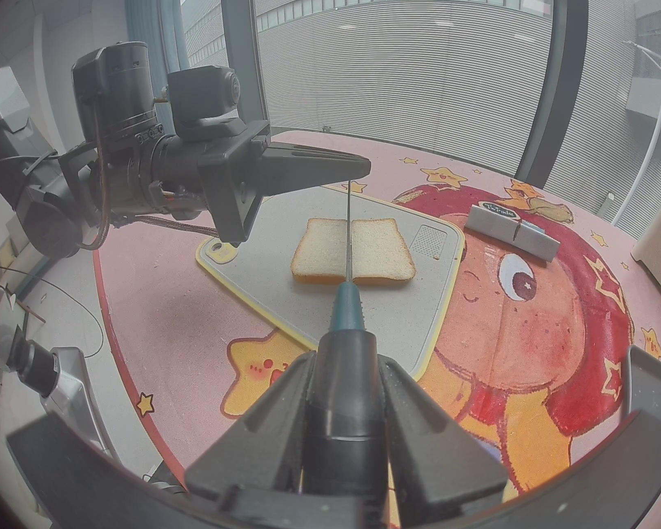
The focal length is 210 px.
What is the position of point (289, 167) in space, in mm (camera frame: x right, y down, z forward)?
(-27, -61, 125)

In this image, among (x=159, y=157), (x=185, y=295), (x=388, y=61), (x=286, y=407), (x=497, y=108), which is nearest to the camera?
(x=286, y=407)

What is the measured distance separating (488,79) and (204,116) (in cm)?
85.1

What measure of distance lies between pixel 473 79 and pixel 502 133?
8.50 inches

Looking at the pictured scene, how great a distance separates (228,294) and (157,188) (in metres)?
0.109

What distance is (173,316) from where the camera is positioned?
0.563 feet

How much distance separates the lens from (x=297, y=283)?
7.29 inches

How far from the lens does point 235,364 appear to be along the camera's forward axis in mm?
143

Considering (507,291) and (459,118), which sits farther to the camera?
(459,118)

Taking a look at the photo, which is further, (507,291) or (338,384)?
(507,291)

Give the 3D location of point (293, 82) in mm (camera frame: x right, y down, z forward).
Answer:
(-212, -938, 873)

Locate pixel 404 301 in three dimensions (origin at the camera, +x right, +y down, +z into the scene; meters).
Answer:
(0.059, 0.031, 0.164)

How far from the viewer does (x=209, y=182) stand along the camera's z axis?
0.089m

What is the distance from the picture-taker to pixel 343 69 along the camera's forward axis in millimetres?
692

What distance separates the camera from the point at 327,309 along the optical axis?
0.545ft

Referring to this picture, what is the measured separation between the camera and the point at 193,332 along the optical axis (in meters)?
0.161

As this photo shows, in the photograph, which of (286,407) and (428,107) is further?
(428,107)

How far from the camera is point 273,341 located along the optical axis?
15.4 cm

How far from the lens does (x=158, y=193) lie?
0.350ft

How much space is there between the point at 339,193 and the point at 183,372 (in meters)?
0.265

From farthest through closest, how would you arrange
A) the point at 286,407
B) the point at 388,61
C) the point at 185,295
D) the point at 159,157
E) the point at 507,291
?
the point at 388,61 → the point at 185,295 → the point at 507,291 → the point at 159,157 → the point at 286,407

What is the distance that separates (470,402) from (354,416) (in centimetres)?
10.8

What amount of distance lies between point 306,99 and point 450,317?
1.184 metres
